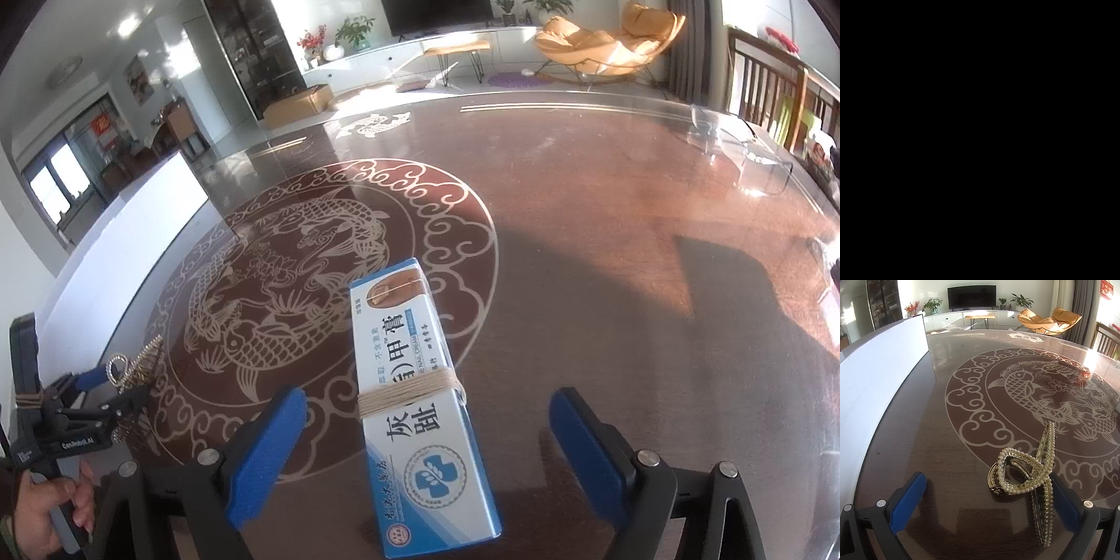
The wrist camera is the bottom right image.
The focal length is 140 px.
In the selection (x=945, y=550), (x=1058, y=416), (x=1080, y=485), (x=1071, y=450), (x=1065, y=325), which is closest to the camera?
(x=945, y=550)

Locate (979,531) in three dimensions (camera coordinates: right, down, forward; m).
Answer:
(-0.001, 0.083, 0.082)

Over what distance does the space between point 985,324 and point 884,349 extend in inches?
102.09

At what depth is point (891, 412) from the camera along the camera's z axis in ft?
0.547

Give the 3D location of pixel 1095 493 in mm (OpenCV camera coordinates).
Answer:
(114, 69, 89)

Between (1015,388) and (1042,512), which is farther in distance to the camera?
(1015,388)

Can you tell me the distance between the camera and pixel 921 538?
0.247 ft

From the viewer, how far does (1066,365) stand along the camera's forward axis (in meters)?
0.254

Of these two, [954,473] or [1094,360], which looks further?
[1094,360]

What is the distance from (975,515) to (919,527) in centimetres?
4.9

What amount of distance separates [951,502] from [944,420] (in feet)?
0.285

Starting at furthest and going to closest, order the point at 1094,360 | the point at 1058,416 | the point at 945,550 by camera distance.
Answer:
the point at 1094,360 → the point at 1058,416 → the point at 945,550

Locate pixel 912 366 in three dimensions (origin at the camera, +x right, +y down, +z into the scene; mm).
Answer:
(-131, -108, 240)

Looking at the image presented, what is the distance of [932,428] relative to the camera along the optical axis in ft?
0.481

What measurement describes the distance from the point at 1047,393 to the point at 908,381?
22.3 cm

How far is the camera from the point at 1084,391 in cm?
19.3

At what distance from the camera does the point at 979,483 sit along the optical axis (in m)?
0.108

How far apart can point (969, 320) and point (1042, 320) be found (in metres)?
1.401

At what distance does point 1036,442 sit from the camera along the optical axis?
132 millimetres

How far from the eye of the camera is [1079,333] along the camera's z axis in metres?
1.619

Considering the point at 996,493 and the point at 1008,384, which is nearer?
the point at 996,493

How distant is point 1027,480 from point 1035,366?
0.209 m

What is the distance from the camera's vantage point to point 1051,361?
0.257m
